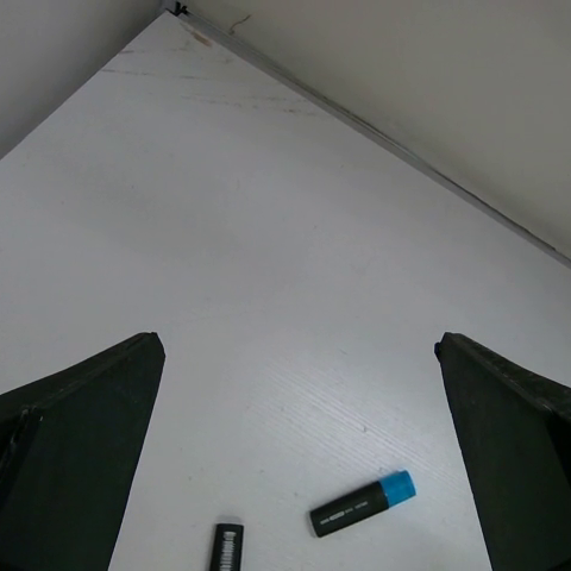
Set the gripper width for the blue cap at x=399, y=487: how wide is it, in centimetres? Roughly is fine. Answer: about 3 cm
